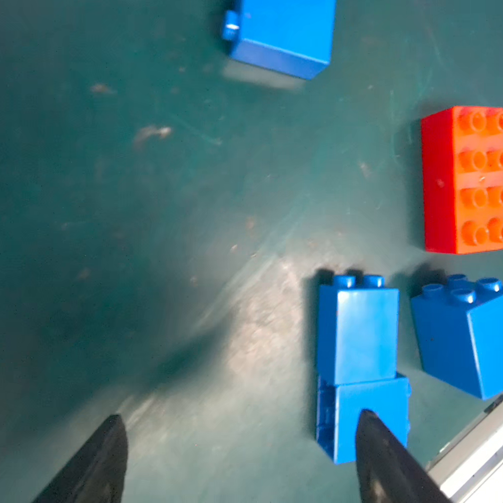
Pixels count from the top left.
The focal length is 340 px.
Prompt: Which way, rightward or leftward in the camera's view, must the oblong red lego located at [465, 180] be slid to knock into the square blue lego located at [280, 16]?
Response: Leftward.

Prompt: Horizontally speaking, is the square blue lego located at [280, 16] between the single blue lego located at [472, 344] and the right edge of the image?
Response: No.

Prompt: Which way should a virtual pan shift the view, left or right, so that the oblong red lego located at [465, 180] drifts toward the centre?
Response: Right.

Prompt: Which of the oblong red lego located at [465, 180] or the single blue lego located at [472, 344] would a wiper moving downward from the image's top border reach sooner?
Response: The oblong red lego.

